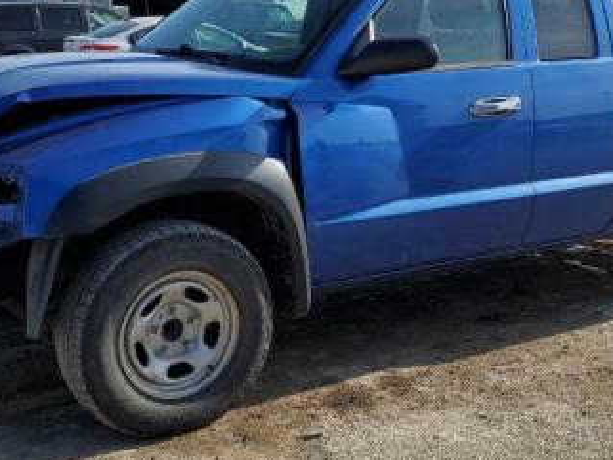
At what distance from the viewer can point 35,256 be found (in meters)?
3.45

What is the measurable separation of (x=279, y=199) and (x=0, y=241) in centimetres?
105

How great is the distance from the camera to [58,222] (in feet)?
11.0

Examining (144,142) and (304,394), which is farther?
(304,394)

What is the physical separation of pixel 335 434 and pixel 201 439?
1.71 feet

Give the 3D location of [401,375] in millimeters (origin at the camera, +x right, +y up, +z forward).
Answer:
(434, -658, 4398)

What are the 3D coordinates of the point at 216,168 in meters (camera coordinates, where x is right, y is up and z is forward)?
(-0.34, 0.23, 3.63)

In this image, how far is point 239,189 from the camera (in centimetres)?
370

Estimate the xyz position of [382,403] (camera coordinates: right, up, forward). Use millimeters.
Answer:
(323, -731, 4090)

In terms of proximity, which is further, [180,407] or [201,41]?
[201,41]

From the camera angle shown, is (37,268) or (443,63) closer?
(37,268)

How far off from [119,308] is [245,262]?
53 centimetres

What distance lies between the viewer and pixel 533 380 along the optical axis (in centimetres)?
433

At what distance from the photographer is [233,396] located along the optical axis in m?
3.87

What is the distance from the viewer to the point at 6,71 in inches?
154

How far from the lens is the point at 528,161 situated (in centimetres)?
451

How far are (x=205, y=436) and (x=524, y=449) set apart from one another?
48.3 inches

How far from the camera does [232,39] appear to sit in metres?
4.47

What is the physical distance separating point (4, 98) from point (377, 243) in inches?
64.0

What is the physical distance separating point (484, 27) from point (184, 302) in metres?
1.95

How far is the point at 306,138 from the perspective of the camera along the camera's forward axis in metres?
3.87
